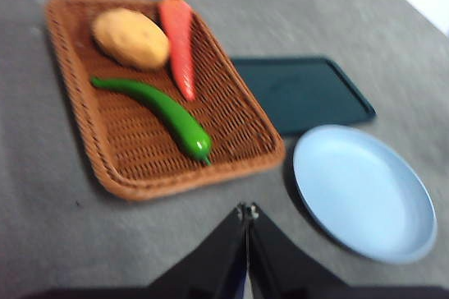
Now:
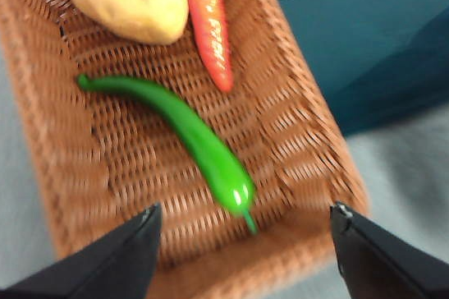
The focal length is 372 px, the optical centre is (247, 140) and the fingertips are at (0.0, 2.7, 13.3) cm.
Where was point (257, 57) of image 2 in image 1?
[210, 78]
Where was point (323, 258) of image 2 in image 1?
[256, 165]
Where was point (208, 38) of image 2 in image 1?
[180, 66]
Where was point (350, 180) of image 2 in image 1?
[272, 134]
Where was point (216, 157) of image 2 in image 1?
[186, 122]
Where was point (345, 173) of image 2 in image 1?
[269, 130]
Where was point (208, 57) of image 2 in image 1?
[179, 77]
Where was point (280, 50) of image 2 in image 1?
[225, 70]
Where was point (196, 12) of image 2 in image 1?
[174, 51]
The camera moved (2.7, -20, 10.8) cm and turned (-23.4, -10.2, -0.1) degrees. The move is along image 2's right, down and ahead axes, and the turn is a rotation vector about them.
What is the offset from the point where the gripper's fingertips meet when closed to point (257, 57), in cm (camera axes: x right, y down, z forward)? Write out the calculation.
In image 1: (210, 78)
Lens distortion: small
With the camera's turn undone = (210, 78) rotated by (23.4, 10.2, 0.1) degrees = (277, -100)
Parallax in y = -100 - 57 = -157 px
Pixels from centre = -100 - 140 = -240 px
Depth = (focal length * move down - pixels from centre * move ahead) / parallax = (372 * (-20) - (-240) * 10.8) / (-157) = (-7440 - (-2592)) / (-157) = -4848 / (-157) = 30.9 cm
Right of the camera = (x - centre x) * depth / focal length = (257 - 247) * 30.9 / 372 = 0.8 cm
Down from the camera = (y - centre y) * depth / focal length = (57 - 140) * 30.9 / 372 = -6.9 cm
Offset = (right, down, depth) - fingertips = (0.8, -6.9, 30.9) - (0.0, 2.7, 13.3) = (0.8, -9.6, 17.6) cm
Between the fingers? no
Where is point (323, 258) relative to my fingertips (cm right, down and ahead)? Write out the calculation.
In image 1: (256, 165)
Lens distortion: small
With the camera's turn undone = (256, 165) rotated by (23.4, 10.2, 0.1) degrees = (327, 6)
Parallax in y = 6 - 258 = -252 px
Pixels from centre = 6 - 140 = -134 px
Depth = (focal length * move down - pixels from centre * move ahead) / parallax = (372 * (-20) - (-134) * 10.8) / (-252) = (-7440 - (-1447.2)) / (-252) = -5992.8 / (-252) = 23.8 cm
Right of the camera = (x - centre x) * depth / focal length = (323 - 247) * 23.8 / 372 = 4.9 cm
Down from the camera = (y - centre y) * depth / focal length = (258 - 140) * 23.8 / 372 = 7.5 cm
Offset = (right, down, depth) - fingertips = (4.9, 7.5, 23.8) - (0.0, 2.7, 13.3) = (4.9, 4.8, 10.5) cm
Between the fingers? no
